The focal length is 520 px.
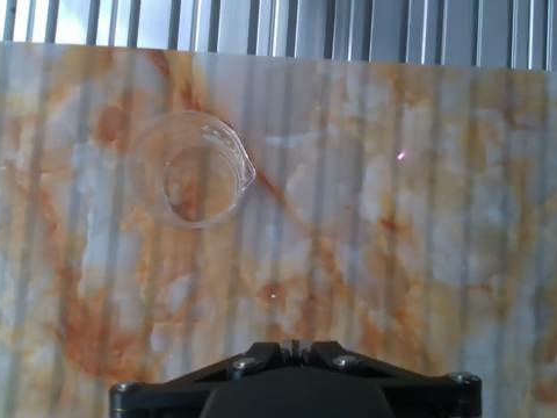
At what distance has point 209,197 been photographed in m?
0.532

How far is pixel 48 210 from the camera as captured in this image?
0.523m

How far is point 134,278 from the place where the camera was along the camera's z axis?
20.60 inches

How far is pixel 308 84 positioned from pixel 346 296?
0.732 ft

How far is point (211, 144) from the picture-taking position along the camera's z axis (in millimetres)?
535

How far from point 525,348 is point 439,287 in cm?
11.1

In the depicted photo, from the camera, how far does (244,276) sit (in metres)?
0.529

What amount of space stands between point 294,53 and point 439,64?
156mm

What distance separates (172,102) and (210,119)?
41 mm

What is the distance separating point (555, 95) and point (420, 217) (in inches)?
8.00

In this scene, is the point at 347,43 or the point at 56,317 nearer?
the point at 56,317

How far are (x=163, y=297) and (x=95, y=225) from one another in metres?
0.096

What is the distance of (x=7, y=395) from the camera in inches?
20.10

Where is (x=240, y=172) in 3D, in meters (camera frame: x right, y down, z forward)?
(-0.038, -0.037, 0.534)

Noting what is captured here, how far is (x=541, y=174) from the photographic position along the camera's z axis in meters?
0.552

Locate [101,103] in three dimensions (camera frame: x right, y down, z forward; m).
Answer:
(-0.175, -0.104, 0.532)

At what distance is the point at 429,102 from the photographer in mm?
550

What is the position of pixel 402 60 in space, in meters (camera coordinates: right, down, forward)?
(0.132, -0.158, 0.553)

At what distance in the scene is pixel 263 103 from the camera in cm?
54.1
